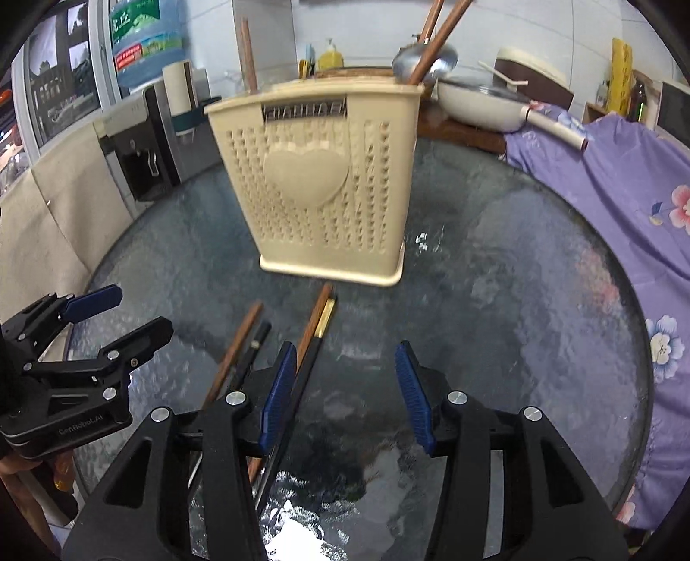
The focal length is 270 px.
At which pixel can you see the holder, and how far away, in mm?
(321, 181), 164 mm

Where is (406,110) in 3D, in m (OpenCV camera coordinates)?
(0.033, -0.088, 0.117)

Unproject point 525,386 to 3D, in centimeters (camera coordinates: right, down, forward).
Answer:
(13.4, 8.0, 15.1)

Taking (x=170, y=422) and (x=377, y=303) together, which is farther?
(x=377, y=303)

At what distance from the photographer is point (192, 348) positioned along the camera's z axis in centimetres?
19.2

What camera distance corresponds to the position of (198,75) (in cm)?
60.8

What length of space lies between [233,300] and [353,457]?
0.538ft

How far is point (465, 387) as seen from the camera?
15.9 cm

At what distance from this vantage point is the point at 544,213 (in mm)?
299

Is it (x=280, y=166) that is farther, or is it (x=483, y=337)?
(x=483, y=337)

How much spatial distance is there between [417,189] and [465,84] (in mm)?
456

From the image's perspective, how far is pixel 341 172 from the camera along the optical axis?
155 mm

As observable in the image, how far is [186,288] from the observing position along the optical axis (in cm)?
23.9

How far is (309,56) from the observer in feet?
2.679

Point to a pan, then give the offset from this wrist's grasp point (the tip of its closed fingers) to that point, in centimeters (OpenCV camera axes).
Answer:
(479,105), offset (33.7, -47.0, 37.0)

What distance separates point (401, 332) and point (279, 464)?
0.420 ft

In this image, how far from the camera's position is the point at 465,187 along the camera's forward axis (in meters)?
0.344

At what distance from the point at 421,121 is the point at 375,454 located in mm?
727

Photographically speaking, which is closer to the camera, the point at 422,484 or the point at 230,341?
the point at 422,484
